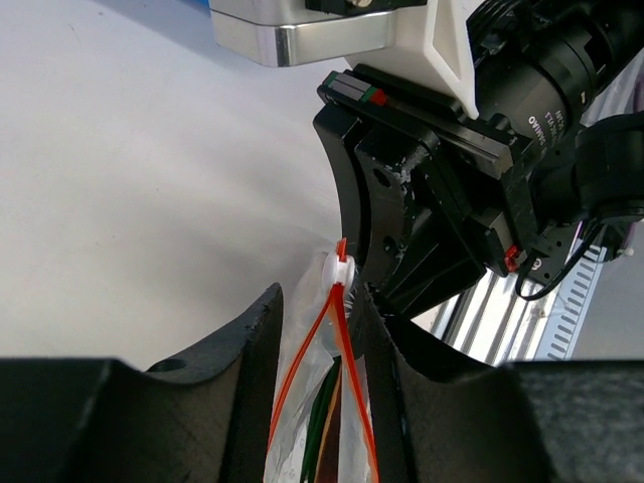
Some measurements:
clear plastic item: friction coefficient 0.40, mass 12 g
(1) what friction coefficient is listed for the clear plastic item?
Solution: its friction coefficient is listed as 0.40.
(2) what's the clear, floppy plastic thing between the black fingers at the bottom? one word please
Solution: bag
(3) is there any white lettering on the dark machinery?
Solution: yes, there's some
(4) Which is the more faraway one, the spot at (598,349) or the orange-red zipper at (352,372)? Format: JSON
Solution: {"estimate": "spot at (598,349)"}
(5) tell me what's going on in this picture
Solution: two black gripper fingers reach in from the bottom, around the top of a see-through bag with orange-red strips. another robot arm with a dark gripper comes in from the upper right. behind them is a plain pale surface, with some metal parts off to the right.
(6) Estimate how far the point at (340,270) lies from the orange-red zipper at (352,372) in the physical scene. Report lengths in centimetres. Format: JSON
Solution: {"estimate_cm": 4.7}
